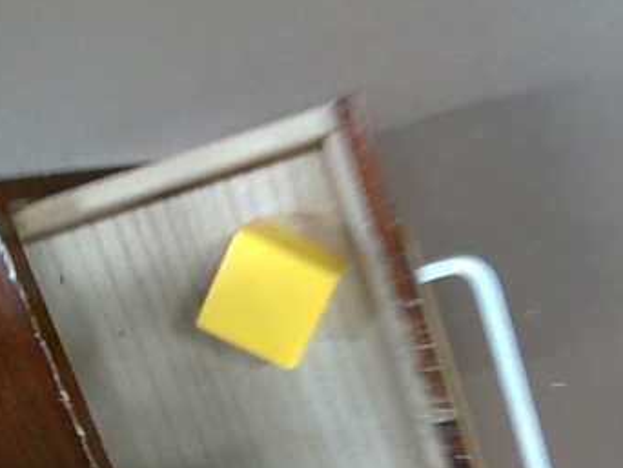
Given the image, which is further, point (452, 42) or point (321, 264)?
point (452, 42)

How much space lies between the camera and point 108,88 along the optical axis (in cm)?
48.9

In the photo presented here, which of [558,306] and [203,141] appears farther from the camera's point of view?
[203,141]

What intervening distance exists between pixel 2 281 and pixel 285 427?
5.71 inches

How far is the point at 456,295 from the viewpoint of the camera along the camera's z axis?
46.1cm

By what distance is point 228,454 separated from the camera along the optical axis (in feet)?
1.172

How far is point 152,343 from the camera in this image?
35.8 centimetres

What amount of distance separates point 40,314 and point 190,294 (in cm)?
7.6

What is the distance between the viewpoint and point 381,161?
458 millimetres

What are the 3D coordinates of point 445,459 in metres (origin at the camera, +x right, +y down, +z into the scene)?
(0.058, 0.099, 0.296)

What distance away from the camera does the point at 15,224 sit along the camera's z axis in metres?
0.333

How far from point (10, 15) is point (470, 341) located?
366mm

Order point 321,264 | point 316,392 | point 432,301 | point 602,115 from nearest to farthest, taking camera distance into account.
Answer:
point 321,264 < point 316,392 < point 602,115 < point 432,301

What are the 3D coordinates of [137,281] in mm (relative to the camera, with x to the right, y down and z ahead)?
(-84, 24, 356)

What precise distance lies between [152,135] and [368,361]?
0.235m

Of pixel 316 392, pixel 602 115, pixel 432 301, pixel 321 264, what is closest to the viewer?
pixel 321 264

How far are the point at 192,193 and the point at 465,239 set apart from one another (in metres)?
0.191

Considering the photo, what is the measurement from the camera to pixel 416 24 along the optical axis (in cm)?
44.2

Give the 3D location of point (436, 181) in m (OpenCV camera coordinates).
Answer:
(0.081, -0.033, 0.453)

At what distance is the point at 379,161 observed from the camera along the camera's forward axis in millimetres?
458

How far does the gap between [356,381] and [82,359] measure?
0.137 meters

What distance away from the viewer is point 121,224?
0.354 meters
